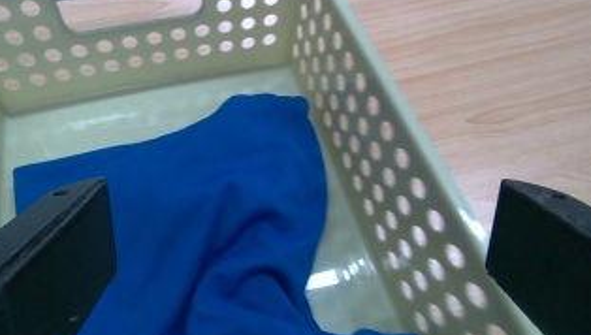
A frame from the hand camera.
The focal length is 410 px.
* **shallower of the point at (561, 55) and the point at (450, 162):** The point at (450, 162)
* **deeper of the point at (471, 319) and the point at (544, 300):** The point at (471, 319)
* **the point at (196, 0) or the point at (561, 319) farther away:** The point at (196, 0)
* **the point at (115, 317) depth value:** 178 millimeters
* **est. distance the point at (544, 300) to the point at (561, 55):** 316 millimeters
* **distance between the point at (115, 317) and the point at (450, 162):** 211 millimeters
